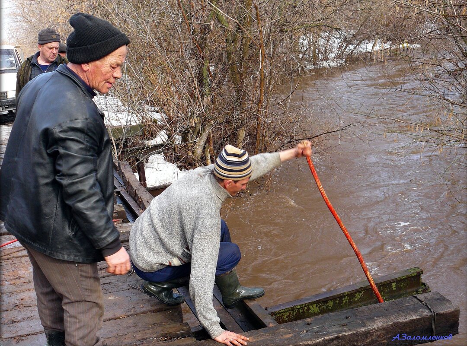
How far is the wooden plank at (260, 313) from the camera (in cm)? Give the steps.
Edges: (246, 300), (272, 326)
Real size ~ 25.7 cm
Size in the image = sqrt((272 - 246)**2 + (326 - 300)**2) = 37 px
Focal length ~ 450 px
Distance from the camera = focal length * real size / size in the image = 450 * 25.7 / 37 = 312.6 cm
